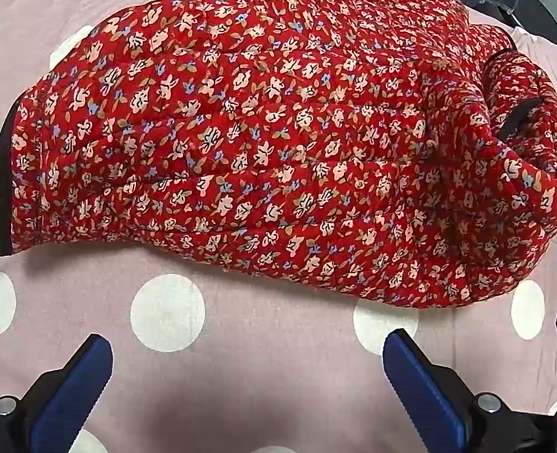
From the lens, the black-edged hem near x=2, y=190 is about 0.20 metres away.
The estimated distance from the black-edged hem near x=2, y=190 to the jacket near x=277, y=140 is 0.22 metres.
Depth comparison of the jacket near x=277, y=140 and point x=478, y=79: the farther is point x=478, y=79.
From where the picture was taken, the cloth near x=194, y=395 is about 0.29 metres away.
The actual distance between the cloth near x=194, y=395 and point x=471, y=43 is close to 0.50 metres.
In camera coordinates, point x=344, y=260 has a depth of 0.26 metres.
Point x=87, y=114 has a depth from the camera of 0.20 metres.
